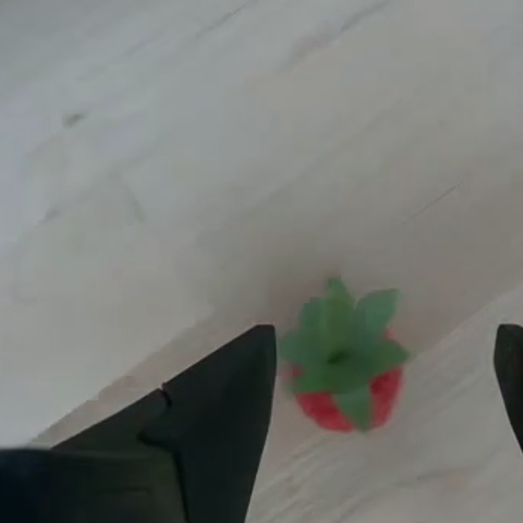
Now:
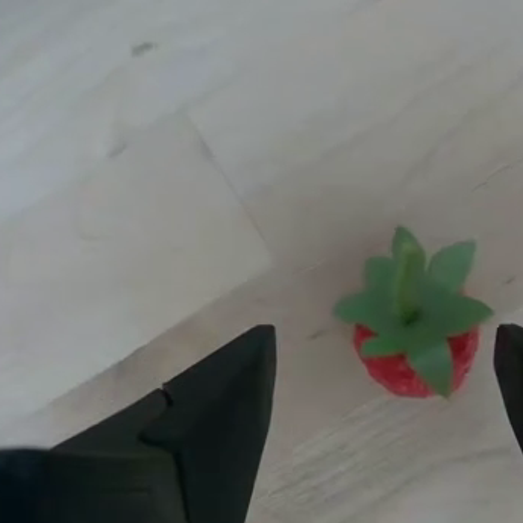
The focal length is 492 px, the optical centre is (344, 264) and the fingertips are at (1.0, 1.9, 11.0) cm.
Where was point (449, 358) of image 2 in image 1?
[369, 397]
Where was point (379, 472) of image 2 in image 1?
[324, 503]
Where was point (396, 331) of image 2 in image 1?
[323, 369]
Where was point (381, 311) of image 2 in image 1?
[311, 351]
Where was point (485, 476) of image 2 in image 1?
[422, 500]
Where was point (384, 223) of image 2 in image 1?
[313, 268]
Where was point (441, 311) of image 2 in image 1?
[365, 353]
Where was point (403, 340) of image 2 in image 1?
[330, 378]
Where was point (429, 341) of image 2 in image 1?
[355, 382]
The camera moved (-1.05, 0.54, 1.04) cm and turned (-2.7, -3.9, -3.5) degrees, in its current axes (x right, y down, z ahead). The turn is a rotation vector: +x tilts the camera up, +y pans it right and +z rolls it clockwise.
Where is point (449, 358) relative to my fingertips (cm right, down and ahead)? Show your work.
In image 1: (369, 397)
Lens distortion: small
Without the rotation = (369, 397) rotated by (2.7, 3.9, 3.5) degrees = (395, 375)
Parallax in x = 395 - 449 = -54 px
Pixels from centre = 395 - 344 = 51 px
Depth = (focal length * move right - pixels from centre * move ahead) / parallax = (492 * (-1.05) - 51 * 1.04) / (-54) = (-516.6 - 53.04) / (-54) = -569.64 / (-54) = 10.5 cm
Right of the camera = (x - centre x) * depth / focal length = (449 - 344) * 10.5 / 492 = 2.2 cm
Down from the camera = (y - centre y) * depth / focal length = (358 - 264) * 10.5 / 492 = 2.0 cm
Offset = (right, down, depth) - fingertips = (2.2, 2.0, 10.5) - (1.0, 1.9, 11.0) = (1.2, 0.1, -0.5) cm
Between the fingers? yes
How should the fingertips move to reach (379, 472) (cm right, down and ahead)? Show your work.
In image 1: (324, 503)
Lens distortion: small
Without the rotation = (324, 503) rotated by (2.7, 3.9, 3.5) degrees = (344, 474)
Parallax in x = 344 - 379 = -35 px
Pixels from centre = 344 - 344 = 0 px
Depth = (focal length * move right - pixels from centre * move ahead) / parallax = (492 * (-1.05) - 0 * 1.04) / (-35) = (-516.6 - 0) / (-35) = -516.6 / (-35) = 14.8 cm
Right of the camera = (x - centre x) * depth / focal length = (379 - 344) * 14.8 / 492 = 1.1 cm
Down from the camera = (y - centre y) * depth / focal length = (472 - 264) * 14.8 / 492 = 6.3 cm
Offset = (right, down, depth) - fingertips = (1.1, 6.3, 14.8) - (1.0, 1.9, 11.0) = (0.1, 4.4, 3.8) cm
Between the fingers? no
